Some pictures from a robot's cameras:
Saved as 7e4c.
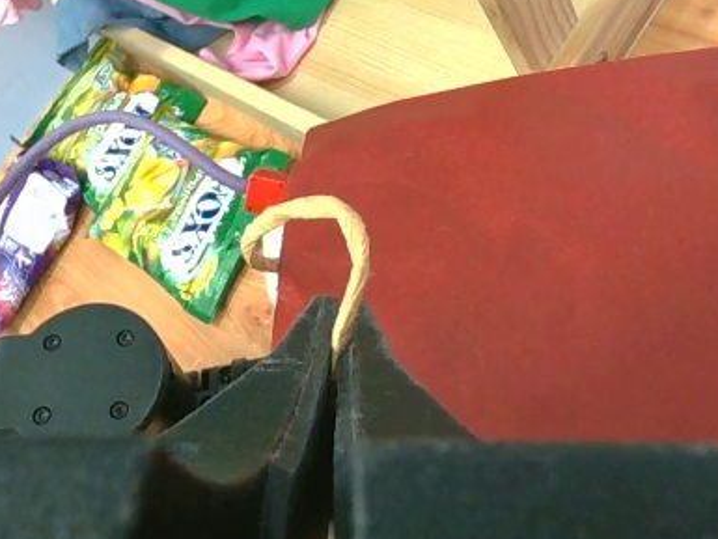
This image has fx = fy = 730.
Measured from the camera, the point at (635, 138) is 24.1 centimetres away.
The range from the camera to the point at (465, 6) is 53.1 centimetres.
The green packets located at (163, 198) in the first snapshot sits 58.3 centimetres from the camera.
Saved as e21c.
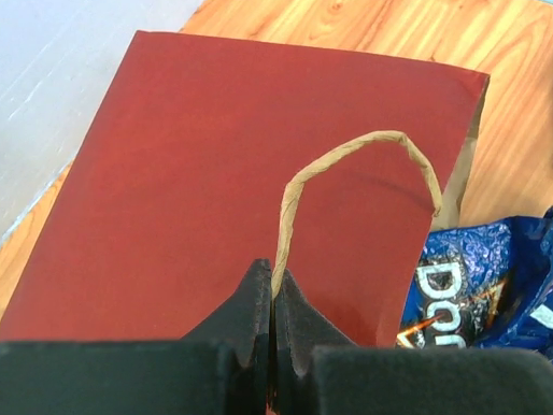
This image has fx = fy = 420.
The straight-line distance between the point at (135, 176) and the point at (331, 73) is 13.6 centimetres.
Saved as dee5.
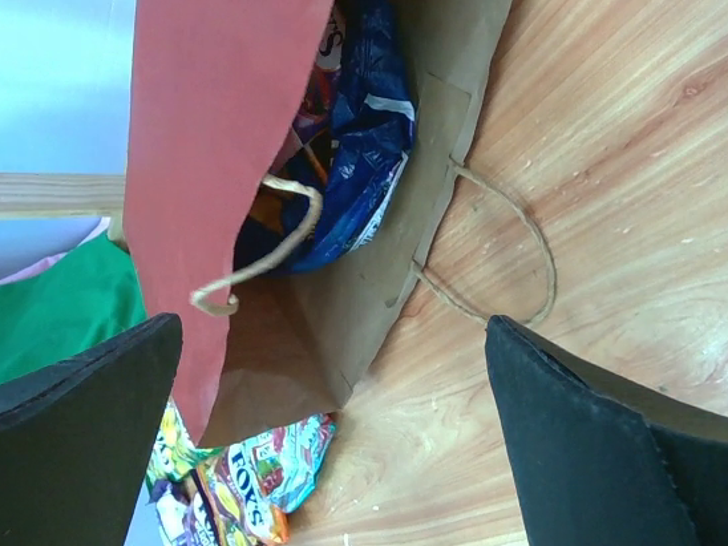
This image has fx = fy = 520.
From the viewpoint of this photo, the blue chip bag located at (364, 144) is 31.9 centimetres away.
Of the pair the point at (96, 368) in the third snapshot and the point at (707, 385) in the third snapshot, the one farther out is the point at (707, 385) in the third snapshot.
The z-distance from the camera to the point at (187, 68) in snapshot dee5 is 30.9 centimetres.
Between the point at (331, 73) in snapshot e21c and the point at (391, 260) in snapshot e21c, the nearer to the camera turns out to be the point at (391, 260) in snapshot e21c.
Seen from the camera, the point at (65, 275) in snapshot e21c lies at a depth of 24.6 centimetres.
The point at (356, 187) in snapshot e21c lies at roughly 20.9 centimetres from the camera.
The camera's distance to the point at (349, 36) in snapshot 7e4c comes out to 57.9 centimetres.
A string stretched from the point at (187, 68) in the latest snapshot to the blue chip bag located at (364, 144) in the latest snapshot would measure 11.7 centimetres.
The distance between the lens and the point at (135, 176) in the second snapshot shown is 26.2 centimetres.
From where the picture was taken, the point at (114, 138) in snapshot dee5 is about 72.8 centimetres away.
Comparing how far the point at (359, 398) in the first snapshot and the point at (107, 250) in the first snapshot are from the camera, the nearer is the point at (359, 398) in the first snapshot.
